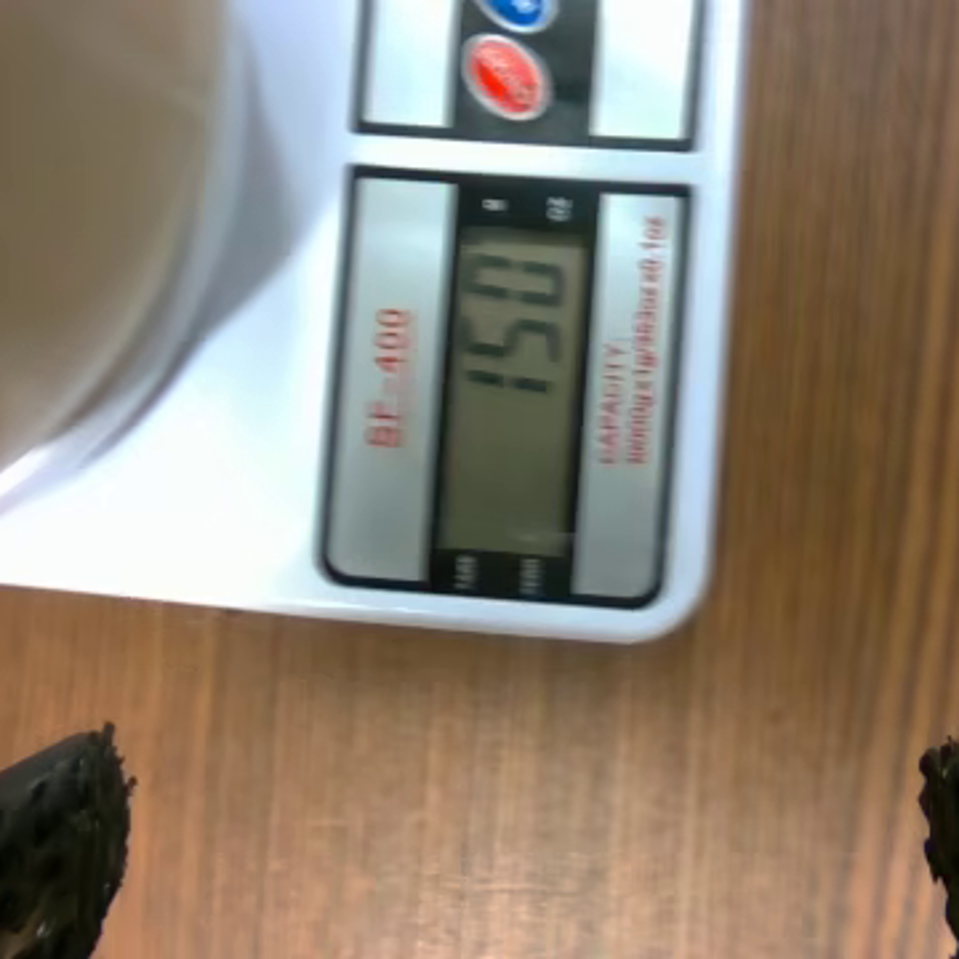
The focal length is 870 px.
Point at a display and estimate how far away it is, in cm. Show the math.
Pixel: (520, 307)
Edge pixels: (502, 553), (525, 232)
Size in the image = √((525 − 502)² + (553 − 232)²) = 322 px
True size ≈ 5.2 cm
Distance from the camera = focal length × true size / size in the image = 870 × 5.2 / 322 = 14.0 cm
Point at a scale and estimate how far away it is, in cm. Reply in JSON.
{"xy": [414, 454], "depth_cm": 13.9}
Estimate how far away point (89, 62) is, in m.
0.08
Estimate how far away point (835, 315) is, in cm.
15.0
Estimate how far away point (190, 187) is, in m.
0.11
